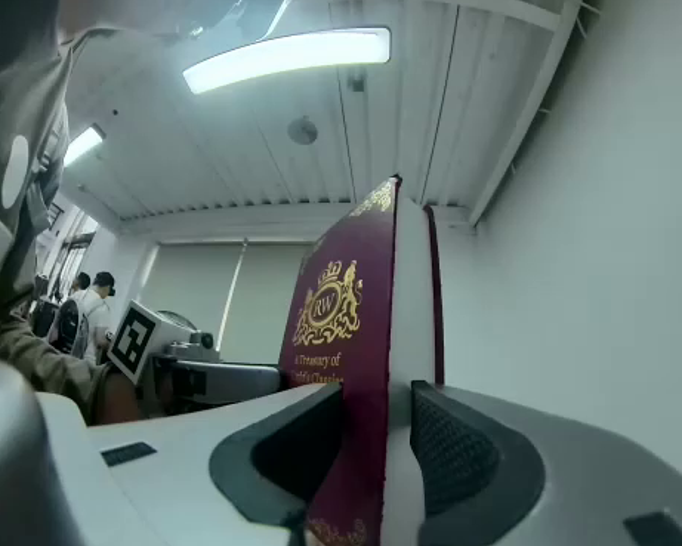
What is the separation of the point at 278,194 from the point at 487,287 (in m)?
2.157

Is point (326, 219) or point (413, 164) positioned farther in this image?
point (326, 219)

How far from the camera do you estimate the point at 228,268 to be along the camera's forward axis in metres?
2.353

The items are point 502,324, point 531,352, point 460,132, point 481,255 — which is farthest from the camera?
point 481,255

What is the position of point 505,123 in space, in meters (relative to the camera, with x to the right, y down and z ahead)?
(1.097, -1.054, 1.116)

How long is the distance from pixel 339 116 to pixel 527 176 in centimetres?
140.4

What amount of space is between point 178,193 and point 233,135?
3.846ft

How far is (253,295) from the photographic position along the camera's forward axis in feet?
7.148

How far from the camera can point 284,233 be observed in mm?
2236

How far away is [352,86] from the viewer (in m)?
1.160

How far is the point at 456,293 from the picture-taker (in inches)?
68.21

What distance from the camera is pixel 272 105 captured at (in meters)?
1.328

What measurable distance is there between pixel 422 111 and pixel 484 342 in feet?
5.906

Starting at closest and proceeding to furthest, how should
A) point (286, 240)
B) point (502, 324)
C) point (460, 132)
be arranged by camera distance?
point (460, 132) < point (502, 324) < point (286, 240)

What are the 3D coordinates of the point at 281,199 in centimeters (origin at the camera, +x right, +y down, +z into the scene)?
(-61.1, -74.6, 221.4)

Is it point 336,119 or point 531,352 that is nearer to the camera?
point 531,352

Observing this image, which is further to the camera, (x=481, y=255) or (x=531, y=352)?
(x=481, y=255)

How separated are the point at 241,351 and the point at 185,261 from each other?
1388 mm

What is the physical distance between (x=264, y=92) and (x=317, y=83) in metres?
0.368

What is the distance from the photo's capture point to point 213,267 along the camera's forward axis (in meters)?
2.392

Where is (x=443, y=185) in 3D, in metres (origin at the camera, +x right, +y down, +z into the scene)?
(0.897, -0.793, 1.788)

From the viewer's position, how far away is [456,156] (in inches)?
58.47

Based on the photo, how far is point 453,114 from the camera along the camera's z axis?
1.198m
